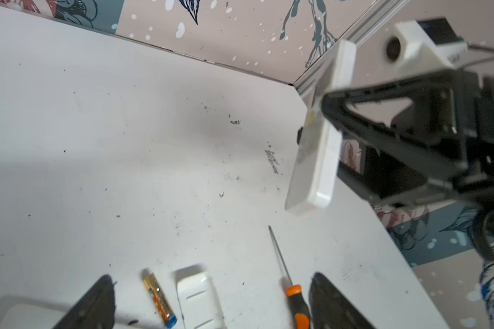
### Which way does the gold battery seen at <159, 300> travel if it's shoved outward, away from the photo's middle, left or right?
left

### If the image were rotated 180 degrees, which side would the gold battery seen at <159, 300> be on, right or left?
right

